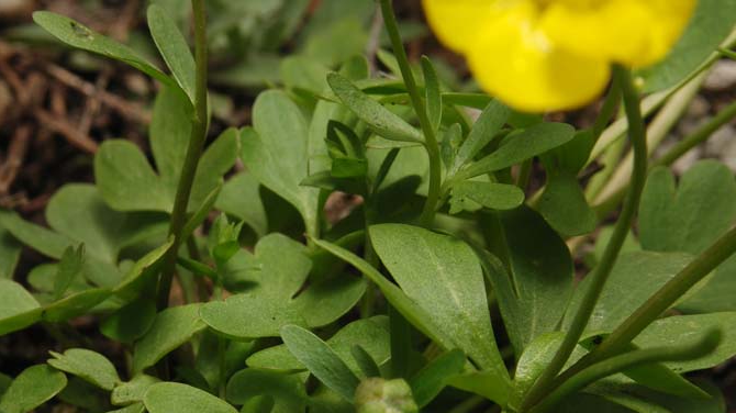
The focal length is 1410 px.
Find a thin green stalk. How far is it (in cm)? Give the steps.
Position in the image: (611, 247)
Edge pixels: (525, 409), (627, 69)
Span in the image = √((627 − 525)² + (409 − 69)²) = 355 px
Real span ≈ 4.3 cm
Depth = focal length × real span / span in the image = 1410 × 4.3 / 355 = 17.1 cm
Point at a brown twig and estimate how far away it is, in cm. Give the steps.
Position in the image: (98, 93)
Edge pixels: (46, 67), (149, 120)
Span in the image = √((149 − 46)² + (120 − 67)²) = 116 px
Real span ≈ 2.4 cm
Depth = focal length × real span / span in the image = 1410 × 2.4 / 116 = 29.2 cm
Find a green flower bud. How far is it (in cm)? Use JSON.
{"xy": [385, 406], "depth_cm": 17.4}
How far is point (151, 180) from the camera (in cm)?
23.6
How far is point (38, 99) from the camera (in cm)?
29.6
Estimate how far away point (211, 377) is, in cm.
21.2
